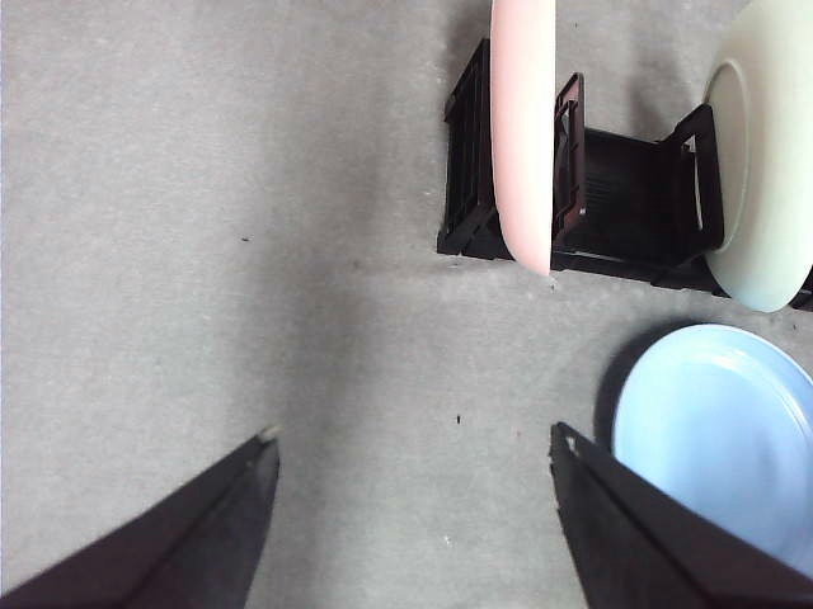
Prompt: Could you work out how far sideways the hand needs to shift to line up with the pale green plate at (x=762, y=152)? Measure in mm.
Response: 181mm to the right.

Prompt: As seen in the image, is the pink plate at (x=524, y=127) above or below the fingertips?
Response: Above.

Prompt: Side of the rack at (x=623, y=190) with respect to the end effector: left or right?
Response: Right.

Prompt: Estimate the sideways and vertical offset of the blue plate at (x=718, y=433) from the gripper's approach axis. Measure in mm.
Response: 215mm to the right, 160mm down.

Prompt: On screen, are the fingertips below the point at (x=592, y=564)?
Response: No.

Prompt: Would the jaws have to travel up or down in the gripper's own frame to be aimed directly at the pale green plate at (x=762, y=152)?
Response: Up.

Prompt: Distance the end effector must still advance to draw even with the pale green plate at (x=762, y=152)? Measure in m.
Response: About 0.208m.

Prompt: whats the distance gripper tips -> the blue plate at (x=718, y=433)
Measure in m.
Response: About 0.368m.

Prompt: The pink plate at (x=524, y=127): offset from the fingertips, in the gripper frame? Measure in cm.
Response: 4.7cm to the right, 5.5cm up, 16.3cm forward.

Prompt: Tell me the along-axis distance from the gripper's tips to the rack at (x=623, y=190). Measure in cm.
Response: About 34.7cm.

